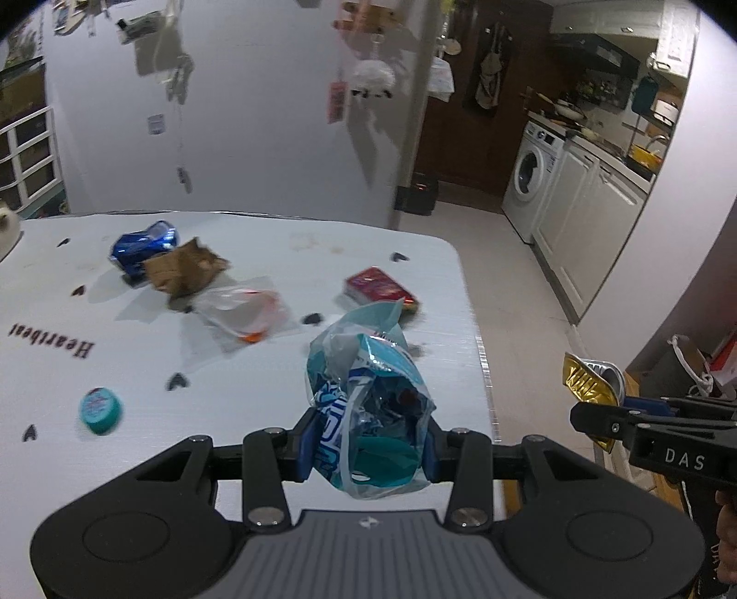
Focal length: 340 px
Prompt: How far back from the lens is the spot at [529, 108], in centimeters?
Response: Close to 219.8 centimeters.

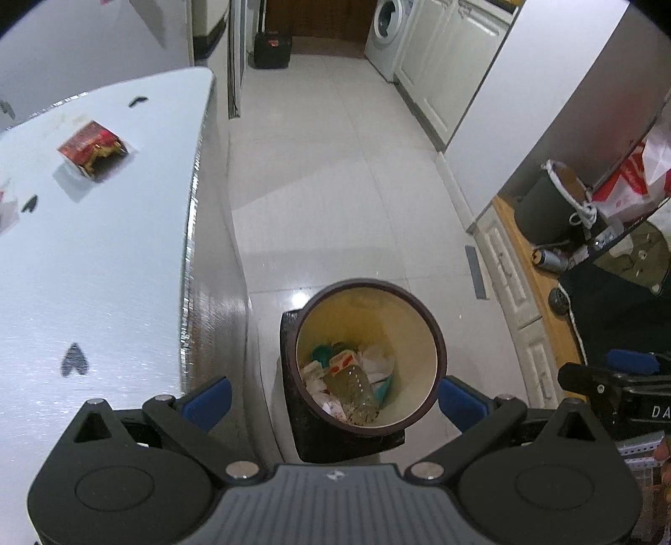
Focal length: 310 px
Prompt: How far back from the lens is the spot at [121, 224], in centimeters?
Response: Close to 21.6 centimeters.

